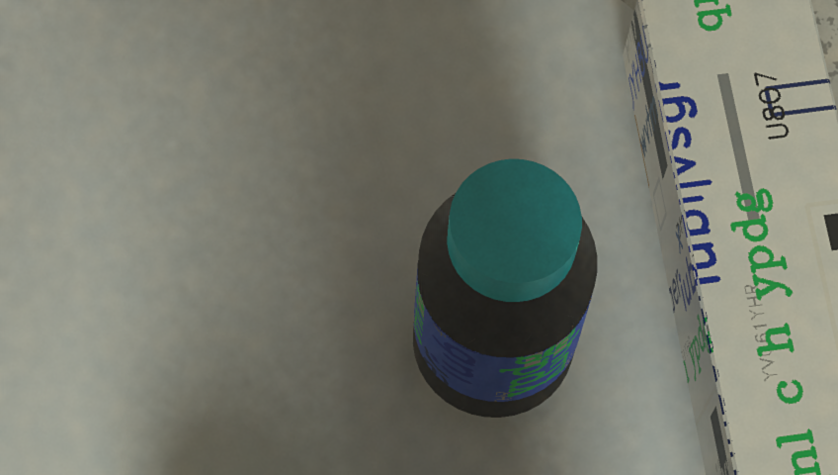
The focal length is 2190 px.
Verify: pixel 346,286 has smaller depth from the camera than the bottle at 503,289. Write 1 for yes and 0 for no.
0
Distance of pixel 783,26 relative to the bottle at 503,289, in inches? Reply in plain English.
They're about 5.0 inches apart.
How far is pixel 201,454 from where the picture was taken, in inches? Reply in plain English.
Looks like 22.1 inches.
Work out how far pixel 604,272 is from the camera's viewpoint. (in inches) Reply in plain English.
Depth: 22.9 inches.
What is the depth value of pixel 485,409, in inches? Reply in plain English.
Roughly 22.1 inches from the viewpoint.
